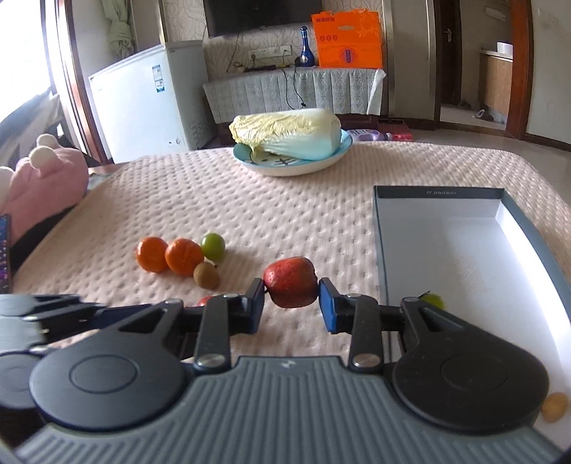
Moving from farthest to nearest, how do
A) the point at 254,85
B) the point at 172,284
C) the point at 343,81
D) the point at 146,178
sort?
1. the point at 254,85
2. the point at 343,81
3. the point at 146,178
4. the point at 172,284

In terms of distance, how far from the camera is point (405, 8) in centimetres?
134.3

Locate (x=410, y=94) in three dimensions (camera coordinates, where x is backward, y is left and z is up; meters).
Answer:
(-1.743, -0.940, 0.969)

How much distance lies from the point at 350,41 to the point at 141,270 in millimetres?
1621

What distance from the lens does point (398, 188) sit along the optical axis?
271 mm

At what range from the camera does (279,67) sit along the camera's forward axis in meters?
1.82

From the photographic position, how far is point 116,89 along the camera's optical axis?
1.47m

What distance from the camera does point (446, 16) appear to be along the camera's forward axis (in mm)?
2034

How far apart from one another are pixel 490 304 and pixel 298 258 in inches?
7.16

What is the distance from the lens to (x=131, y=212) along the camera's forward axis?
0.38 metres

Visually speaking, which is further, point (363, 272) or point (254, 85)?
point (254, 85)

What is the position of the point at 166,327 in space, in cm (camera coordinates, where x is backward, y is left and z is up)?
(-6.7, 3.6, -3.2)

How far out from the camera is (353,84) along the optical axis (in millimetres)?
1462

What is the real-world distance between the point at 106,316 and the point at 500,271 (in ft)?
1.13

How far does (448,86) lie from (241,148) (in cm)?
330.9

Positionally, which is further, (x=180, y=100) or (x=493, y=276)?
(x=180, y=100)

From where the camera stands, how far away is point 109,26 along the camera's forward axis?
152.1 cm
